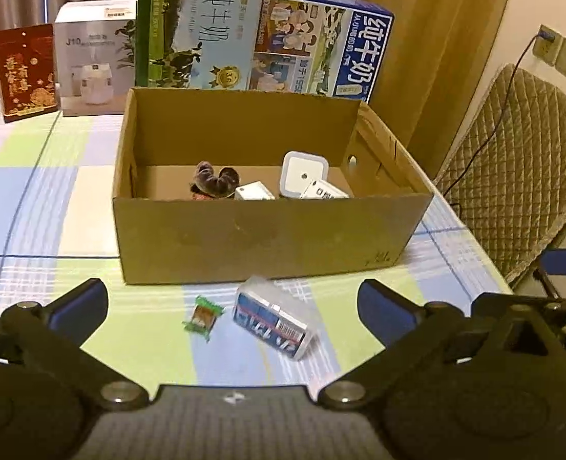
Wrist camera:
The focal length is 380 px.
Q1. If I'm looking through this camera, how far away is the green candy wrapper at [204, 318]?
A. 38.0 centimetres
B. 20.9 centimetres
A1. A.

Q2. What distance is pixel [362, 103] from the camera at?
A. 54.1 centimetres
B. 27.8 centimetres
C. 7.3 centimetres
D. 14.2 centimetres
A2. A.

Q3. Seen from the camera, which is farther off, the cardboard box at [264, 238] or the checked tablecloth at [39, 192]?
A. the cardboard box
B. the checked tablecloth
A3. B.

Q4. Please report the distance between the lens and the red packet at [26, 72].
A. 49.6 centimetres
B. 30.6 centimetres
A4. A.

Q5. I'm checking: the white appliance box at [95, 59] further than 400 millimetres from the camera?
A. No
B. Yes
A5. B.

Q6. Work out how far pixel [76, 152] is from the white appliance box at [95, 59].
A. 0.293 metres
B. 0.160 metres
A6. B.

